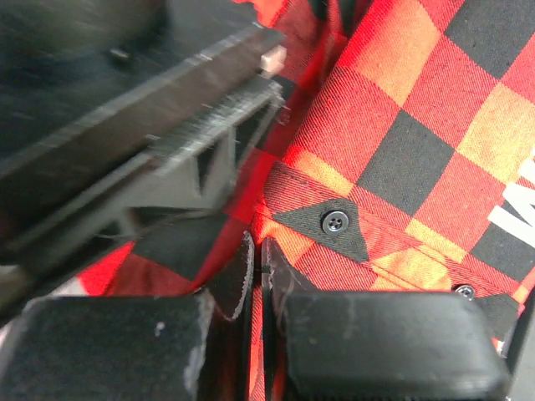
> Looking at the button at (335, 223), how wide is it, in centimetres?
1.3 centimetres.
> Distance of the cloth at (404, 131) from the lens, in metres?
0.157 metres.
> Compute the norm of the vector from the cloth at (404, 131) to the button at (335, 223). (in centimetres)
5.6 centimetres.
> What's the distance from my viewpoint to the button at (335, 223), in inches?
6.1 inches.
